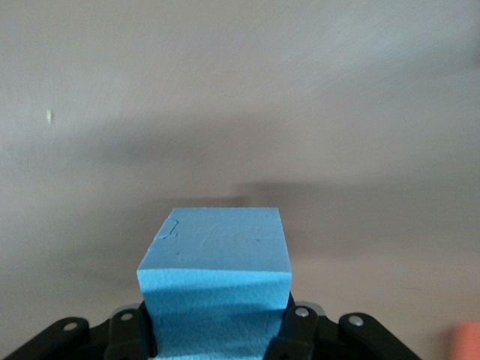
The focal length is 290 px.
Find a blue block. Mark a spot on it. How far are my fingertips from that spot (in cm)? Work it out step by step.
Where the fingertips would meet: pixel (222, 286), depth ≈ 16.4 cm
Blue block: pixel (214, 273), depth ≈ 11.2 cm
Ahead = object depth - fingertip depth = 11.2 - 16.4 = -5.2 cm
Right of the fingertips ≈ 0.0 cm
Down from the fingertips ≈ -2.4 cm
Straight-line distance = √(ahead² + right² + down²) = √((-5.2)² + 0.0² + (-2.4)²) = 5.7 cm
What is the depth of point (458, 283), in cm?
22.8
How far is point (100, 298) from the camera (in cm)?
25.6
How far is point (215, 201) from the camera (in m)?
0.222
